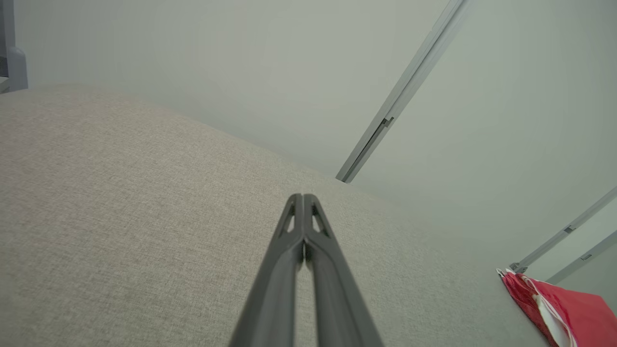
distance camera to point [430, 107] (meters): 0.548
depth offset point [373, 62] relative to point [89, 141] (meters): 0.216
range point [373, 62] to point [473, 79] (meters): 0.224
point [525, 71] distance from viewpoint (meters): 0.487
